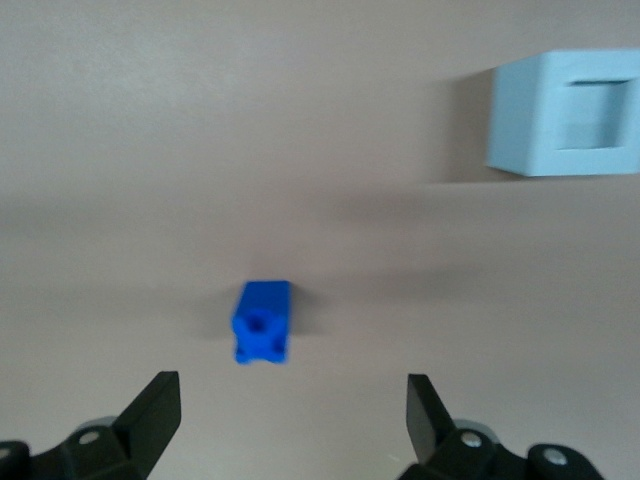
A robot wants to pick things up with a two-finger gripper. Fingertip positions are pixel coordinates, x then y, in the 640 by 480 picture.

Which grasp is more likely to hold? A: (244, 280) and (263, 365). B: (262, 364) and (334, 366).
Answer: A

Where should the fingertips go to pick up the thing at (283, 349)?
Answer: [[225, 326], [300, 323]]

